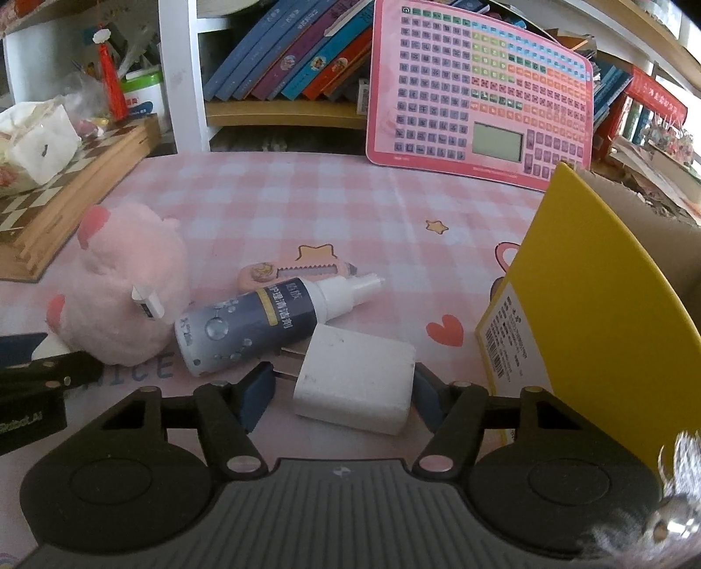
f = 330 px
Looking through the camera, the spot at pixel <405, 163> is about 13.2 inches away.
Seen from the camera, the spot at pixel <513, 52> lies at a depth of 10.8 inches.
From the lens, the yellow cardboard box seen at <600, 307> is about 3.4 inches away.
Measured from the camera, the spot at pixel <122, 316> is 4.7 inches away.
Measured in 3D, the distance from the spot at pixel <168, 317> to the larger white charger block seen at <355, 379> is 3.5 inches.
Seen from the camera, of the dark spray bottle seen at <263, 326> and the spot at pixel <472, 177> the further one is the spot at pixel <472, 177>.
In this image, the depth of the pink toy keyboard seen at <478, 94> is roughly 11.9 inches.
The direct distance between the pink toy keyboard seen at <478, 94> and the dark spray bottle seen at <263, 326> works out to 13.6 inches.
